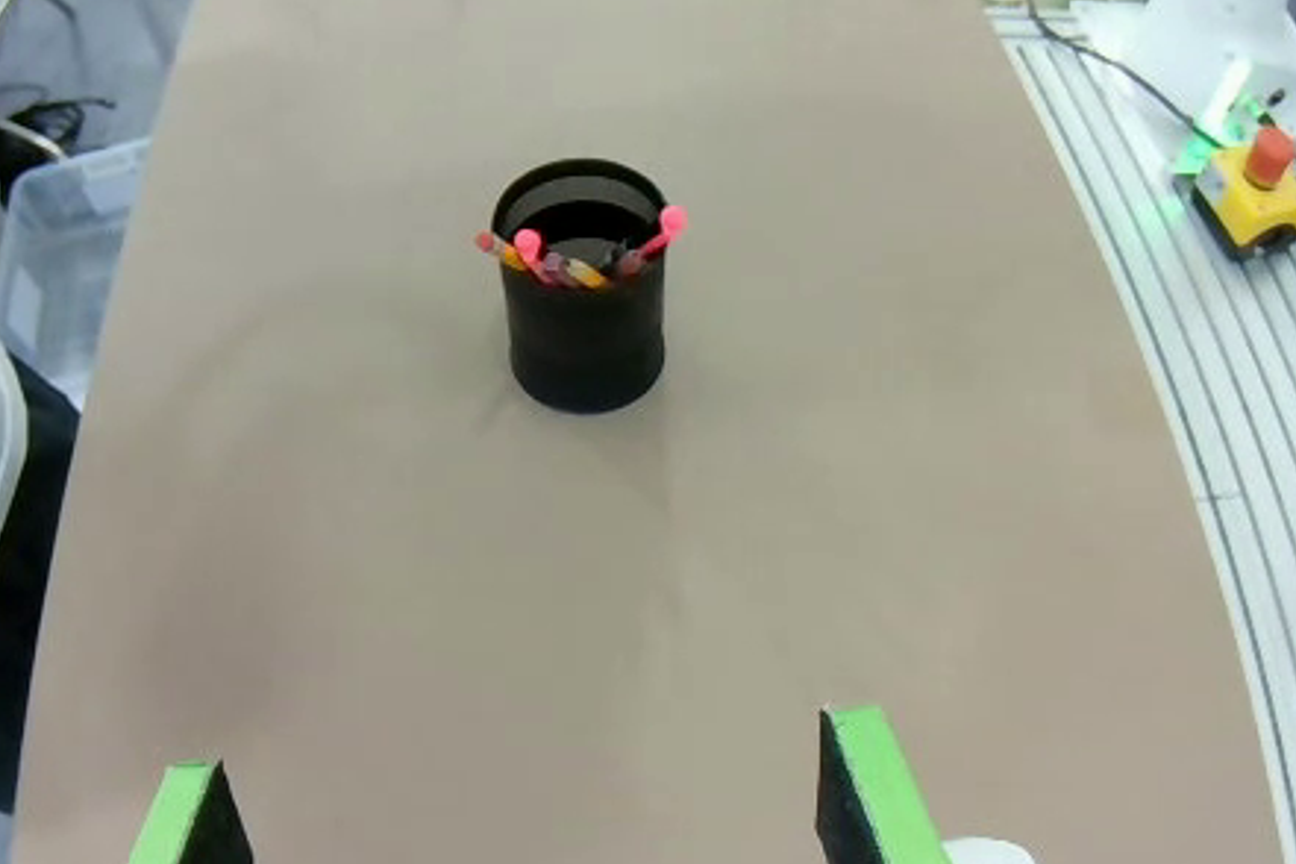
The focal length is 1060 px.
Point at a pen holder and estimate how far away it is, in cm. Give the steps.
Pixel: (586, 345)
Edges: (574, 163), (588, 412)
Apparent span = sqrt((588 - 574)**2 + (412 - 163)**2) = 249 px
Physical span ~ 12.3 cm
Distance = focal length * physical span / apparent span = 1060 * 12.3 / 249 = 52.4 cm
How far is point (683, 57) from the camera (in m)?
0.674
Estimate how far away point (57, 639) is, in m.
0.502
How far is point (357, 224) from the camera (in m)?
0.621
